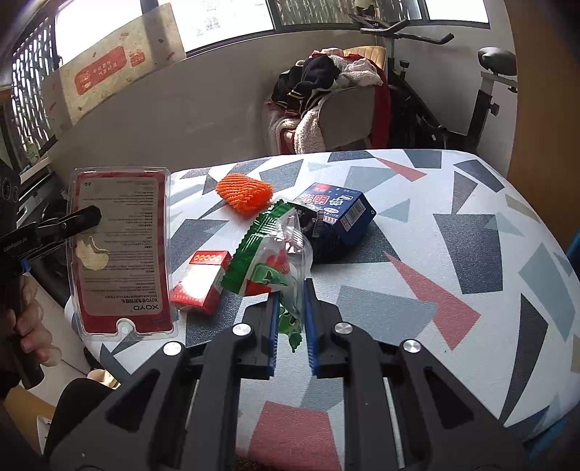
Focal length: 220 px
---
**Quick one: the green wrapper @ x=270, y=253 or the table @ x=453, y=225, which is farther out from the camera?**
table

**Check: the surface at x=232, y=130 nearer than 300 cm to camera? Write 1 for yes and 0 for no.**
1

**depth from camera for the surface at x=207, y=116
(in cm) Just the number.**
107.4

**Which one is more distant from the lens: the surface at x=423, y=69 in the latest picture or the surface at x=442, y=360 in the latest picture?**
surface at x=423, y=69 in the latest picture

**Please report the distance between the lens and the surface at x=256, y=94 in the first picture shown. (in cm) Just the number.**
109.7

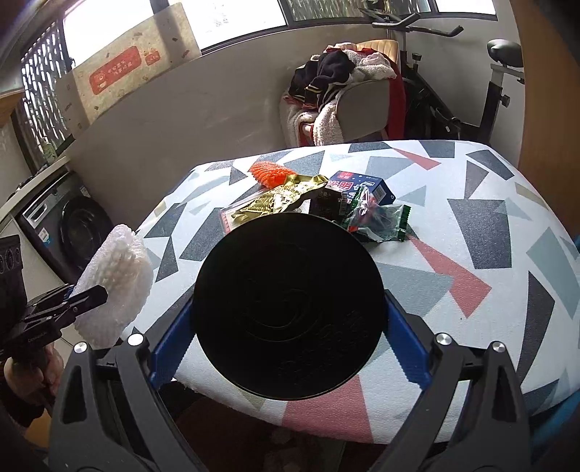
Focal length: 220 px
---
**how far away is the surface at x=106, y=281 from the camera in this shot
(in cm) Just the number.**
15.6

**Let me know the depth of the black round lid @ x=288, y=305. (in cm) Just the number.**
10.3

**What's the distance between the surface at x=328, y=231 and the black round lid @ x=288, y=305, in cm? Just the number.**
4.1

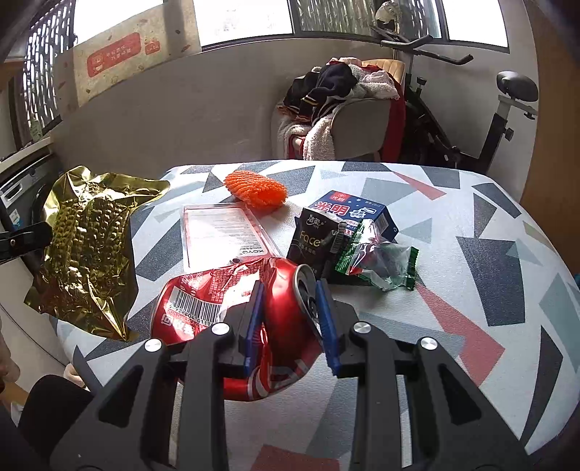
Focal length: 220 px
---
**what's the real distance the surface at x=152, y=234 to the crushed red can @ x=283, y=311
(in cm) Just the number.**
35.5

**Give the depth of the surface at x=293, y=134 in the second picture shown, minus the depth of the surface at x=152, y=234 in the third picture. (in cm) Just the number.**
72.5

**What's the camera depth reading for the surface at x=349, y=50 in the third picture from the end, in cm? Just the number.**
81.2

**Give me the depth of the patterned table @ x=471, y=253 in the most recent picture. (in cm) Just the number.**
21.6

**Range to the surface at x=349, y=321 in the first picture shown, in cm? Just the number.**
20.2

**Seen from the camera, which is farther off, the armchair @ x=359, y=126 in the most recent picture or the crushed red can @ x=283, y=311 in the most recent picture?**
armchair

